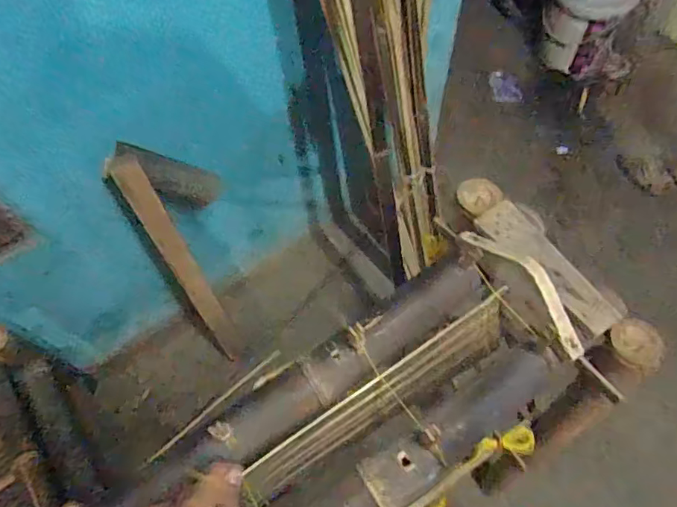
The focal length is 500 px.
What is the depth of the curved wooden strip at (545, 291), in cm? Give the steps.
Opposite edges: (464, 231), (583, 356)
True size: about 20.5 cm
Size in the image = sqrt((583 - 464)^2 + (356 - 231)^2) = 173 px
Distance from the camera = focal length * true size / size in the image = 500 * 20.5 / 173 = 59.2 cm
